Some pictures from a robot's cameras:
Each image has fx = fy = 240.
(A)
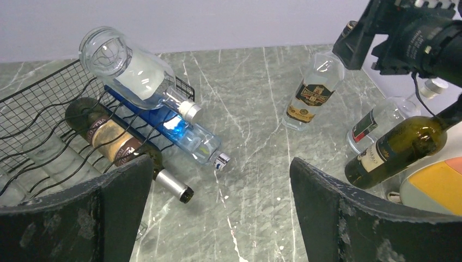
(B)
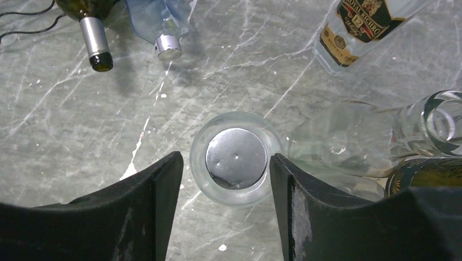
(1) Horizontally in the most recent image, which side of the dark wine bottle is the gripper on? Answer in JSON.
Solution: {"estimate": "right"}
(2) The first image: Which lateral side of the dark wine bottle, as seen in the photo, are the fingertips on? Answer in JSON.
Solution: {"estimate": "left"}
